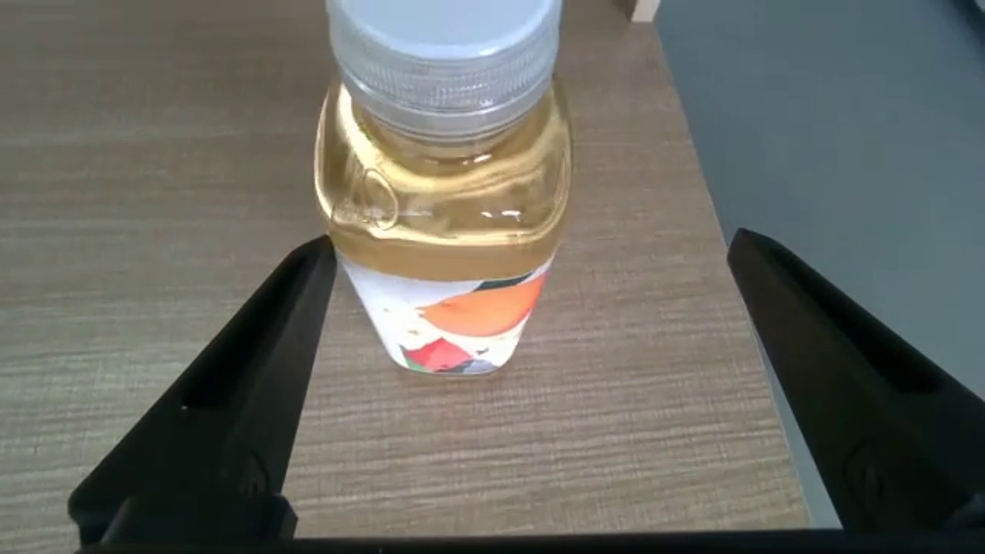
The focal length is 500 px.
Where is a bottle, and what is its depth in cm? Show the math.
Position in the image: (442, 231)
Edges: (314, 187), (568, 187)
Apparent size = 568 - 314 = 254 px
True size ~ 6.0 cm
Depth = focal length * true size / apparent size = 500 * 6.0 / 254 = 11.8 cm
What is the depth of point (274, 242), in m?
0.260
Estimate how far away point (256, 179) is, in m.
0.275
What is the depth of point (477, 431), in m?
0.228
